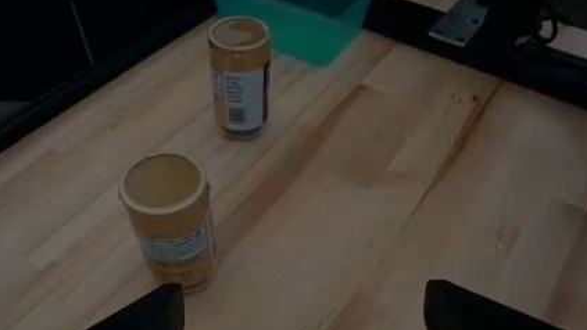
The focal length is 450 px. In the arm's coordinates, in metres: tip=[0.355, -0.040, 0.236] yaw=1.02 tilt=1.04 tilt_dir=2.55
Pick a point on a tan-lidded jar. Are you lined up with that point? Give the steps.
Tan-lidded jar: pixel (165, 186)
Going straight down, the gripper lands: below the image
Offset right in the image ≈ -0.070 m
Offset up in the image ≈ 0.158 m
Image right, in the arm's axes = (cos(yaw), sin(yaw)) = (cos(1.02), sin(1.02)) = (0.523, 0.852)
Image up, in the arm's axes = (-sin(yaw), cos(yaw)) = (-0.852, 0.523)
Move = offset right × image right + offset up × image up = -0.070 × (0.523, 0.852) + 0.158 × (-0.852, 0.523) = (-0.171, 0.023) m
Target = tip + move = (0.355, -0.040) + (-0.171, 0.023) = (0.184, -0.017) m
Length of the move = √((-0.171)² + 0.023²) = 0.173 m
Lined up (within 0.02 m)? 0.173 ≥ 0.02, so no
